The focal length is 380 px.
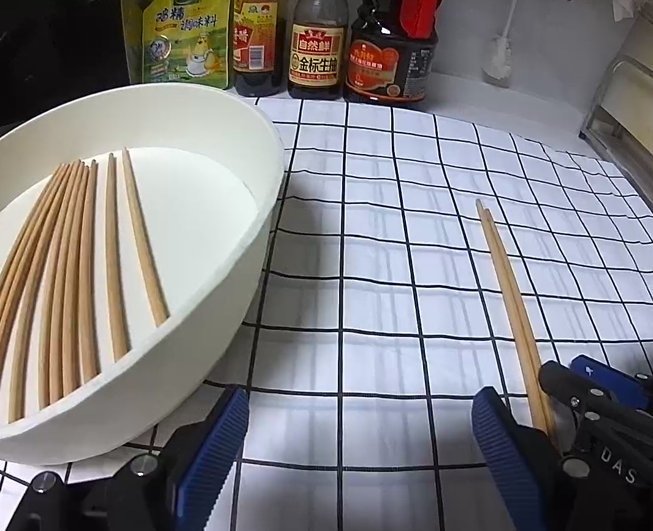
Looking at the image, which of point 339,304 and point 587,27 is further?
point 587,27

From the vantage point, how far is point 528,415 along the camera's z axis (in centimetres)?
17.8

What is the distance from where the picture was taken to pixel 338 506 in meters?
0.14

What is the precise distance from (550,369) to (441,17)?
17.85 inches

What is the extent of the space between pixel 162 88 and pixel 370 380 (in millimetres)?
267

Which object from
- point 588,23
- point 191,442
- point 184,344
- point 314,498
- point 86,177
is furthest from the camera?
point 588,23

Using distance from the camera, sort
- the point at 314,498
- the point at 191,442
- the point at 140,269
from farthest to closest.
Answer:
the point at 140,269
the point at 314,498
the point at 191,442

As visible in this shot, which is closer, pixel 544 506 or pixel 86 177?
pixel 544 506

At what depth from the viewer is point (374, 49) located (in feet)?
1.18

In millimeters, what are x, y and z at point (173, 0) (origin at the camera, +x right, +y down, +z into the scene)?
(-213, -357, 381)

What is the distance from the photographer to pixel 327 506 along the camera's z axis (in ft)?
0.47

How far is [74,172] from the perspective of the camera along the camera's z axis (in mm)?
263

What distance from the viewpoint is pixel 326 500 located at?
14.6cm

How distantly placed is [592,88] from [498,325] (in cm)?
49.4

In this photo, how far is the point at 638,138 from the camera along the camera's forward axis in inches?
14.07

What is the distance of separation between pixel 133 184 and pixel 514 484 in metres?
0.29

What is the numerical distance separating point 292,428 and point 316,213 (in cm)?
16.2

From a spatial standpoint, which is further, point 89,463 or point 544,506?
point 89,463

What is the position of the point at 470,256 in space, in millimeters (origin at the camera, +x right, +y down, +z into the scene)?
(106, -7, 263)

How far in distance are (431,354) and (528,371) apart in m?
0.06

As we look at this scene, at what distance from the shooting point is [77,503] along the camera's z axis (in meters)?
0.06

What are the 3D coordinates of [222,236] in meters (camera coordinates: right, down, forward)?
(-0.064, -0.018, 0.226)

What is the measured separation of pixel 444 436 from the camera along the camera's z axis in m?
0.17
